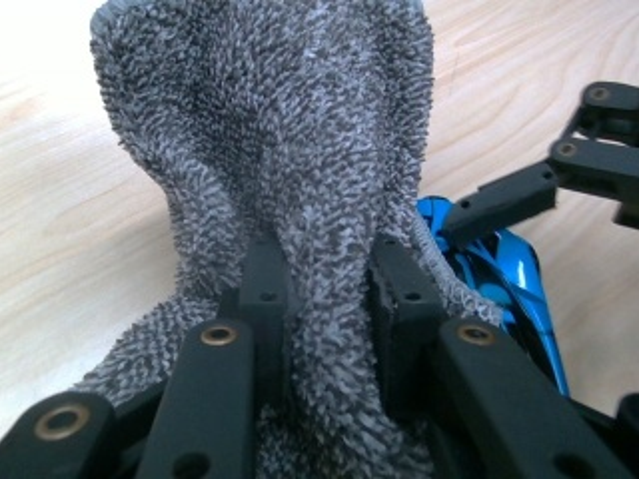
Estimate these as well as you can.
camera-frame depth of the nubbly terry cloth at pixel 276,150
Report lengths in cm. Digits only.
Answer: 8
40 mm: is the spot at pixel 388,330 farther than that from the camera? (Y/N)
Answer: Y
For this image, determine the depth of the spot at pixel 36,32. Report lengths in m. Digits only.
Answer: 0.20
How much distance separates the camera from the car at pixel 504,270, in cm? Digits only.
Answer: 18
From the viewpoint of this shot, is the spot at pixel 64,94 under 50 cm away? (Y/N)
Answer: Y
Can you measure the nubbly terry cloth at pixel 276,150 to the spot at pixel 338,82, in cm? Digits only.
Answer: 2
